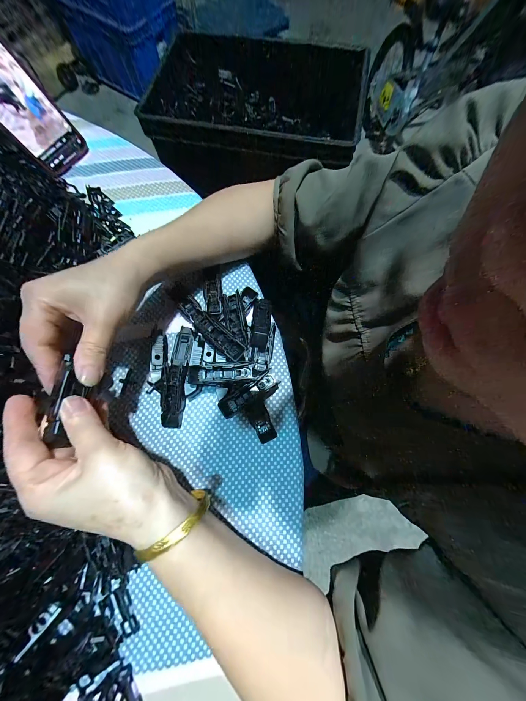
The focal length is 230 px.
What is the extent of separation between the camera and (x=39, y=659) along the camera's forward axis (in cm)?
17.1

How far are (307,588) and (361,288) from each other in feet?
0.92

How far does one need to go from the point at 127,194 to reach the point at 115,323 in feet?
0.85

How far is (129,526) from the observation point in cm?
13.7

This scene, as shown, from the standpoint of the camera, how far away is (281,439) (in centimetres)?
24.6

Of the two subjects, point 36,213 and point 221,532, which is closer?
point 221,532

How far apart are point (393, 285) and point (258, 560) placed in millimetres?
272

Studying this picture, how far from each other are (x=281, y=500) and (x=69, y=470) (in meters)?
0.18

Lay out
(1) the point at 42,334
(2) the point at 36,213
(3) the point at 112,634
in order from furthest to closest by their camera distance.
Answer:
(2) the point at 36,213 → (3) the point at 112,634 → (1) the point at 42,334

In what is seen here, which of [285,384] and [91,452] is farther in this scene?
[285,384]

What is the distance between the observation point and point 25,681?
0.542 ft

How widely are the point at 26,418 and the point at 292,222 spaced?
298 millimetres

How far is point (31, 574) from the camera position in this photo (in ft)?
0.61

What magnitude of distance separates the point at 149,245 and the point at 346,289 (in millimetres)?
208

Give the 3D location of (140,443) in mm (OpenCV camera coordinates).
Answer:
(-129, 99, 241)

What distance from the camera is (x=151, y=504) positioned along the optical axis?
146 millimetres

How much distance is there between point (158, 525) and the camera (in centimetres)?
14.4

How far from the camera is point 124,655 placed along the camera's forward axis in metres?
0.20

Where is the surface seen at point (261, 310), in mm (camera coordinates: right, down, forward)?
(-2, -48, 273)

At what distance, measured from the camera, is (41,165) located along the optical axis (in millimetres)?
308

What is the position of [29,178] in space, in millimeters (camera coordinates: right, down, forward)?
(-283, -209, 276)

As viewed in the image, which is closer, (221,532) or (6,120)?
(221,532)

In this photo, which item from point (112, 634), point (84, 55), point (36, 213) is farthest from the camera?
point (84, 55)
